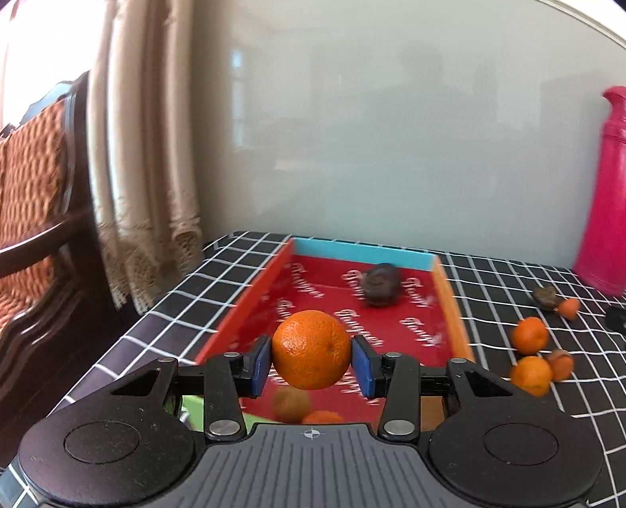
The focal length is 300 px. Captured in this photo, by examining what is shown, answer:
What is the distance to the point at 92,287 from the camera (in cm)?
52.5

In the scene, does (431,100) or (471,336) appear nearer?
(471,336)

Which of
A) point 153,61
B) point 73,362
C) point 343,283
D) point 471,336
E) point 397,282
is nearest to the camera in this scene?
point 471,336

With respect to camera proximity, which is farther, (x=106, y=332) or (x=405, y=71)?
(x=106, y=332)

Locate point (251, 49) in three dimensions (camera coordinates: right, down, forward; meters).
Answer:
(-0.115, -0.389, 0.457)

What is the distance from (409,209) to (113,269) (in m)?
0.567

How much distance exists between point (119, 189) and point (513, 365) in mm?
610

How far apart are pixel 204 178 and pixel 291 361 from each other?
0.546 meters

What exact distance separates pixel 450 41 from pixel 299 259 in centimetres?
45.6

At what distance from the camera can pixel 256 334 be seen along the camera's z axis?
9.94 inches

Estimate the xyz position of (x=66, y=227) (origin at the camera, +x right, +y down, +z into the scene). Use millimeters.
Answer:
(-489, -60, 439)

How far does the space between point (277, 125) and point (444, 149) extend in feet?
0.983

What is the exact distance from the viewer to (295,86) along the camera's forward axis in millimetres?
472

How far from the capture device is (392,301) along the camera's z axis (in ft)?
1.048

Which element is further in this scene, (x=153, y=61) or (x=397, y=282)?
(x=153, y=61)

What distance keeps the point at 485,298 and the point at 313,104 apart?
16.37 inches

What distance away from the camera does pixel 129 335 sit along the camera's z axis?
0.256 m

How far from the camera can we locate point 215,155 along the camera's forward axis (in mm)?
553

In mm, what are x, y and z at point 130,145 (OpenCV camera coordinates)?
(-311, -190, 417)

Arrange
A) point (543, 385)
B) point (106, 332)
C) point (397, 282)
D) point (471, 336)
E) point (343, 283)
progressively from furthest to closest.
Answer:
point (106, 332) → point (343, 283) → point (397, 282) → point (471, 336) → point (543, 385)

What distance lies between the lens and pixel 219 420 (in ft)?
0.200

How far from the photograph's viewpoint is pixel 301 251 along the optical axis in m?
0.352

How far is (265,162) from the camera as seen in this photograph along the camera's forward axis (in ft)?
1.766
